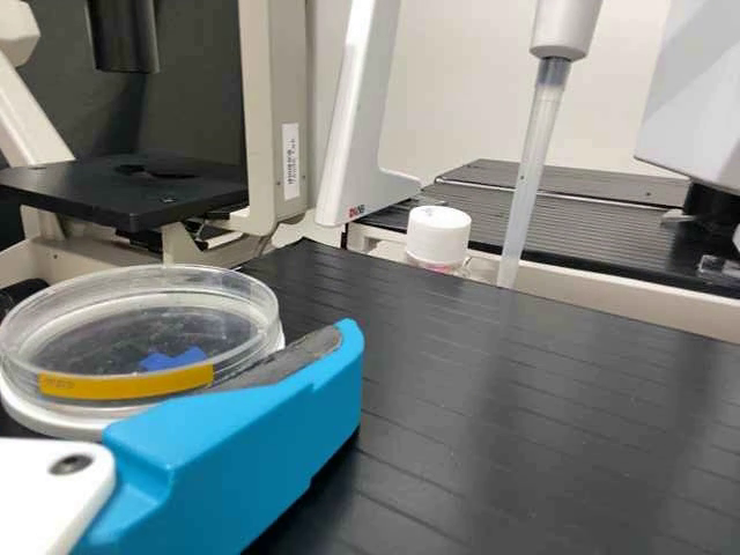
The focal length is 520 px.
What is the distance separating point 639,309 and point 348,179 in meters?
0.225

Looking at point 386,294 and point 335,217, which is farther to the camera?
point 335,217

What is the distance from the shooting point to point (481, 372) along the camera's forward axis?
206 mm

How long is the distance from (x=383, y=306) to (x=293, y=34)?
21.6 centimetres

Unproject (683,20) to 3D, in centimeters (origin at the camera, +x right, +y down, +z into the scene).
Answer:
(27.7, -22.6, 46.0)

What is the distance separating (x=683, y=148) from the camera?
44.2 centimetres

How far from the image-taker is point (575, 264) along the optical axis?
0.378 m

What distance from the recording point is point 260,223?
389mm

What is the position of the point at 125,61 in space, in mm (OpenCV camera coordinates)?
(-210, -185, 450)

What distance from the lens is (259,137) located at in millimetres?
364

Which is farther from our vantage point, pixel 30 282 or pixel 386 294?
pixel 30 282

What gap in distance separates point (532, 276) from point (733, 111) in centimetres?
18.5

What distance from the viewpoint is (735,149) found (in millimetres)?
370

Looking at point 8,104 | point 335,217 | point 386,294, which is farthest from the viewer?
point 8,104

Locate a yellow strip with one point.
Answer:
(128, 382)

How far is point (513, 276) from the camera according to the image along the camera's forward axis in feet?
1.100

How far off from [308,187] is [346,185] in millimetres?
35

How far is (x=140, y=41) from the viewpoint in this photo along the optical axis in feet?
1.477
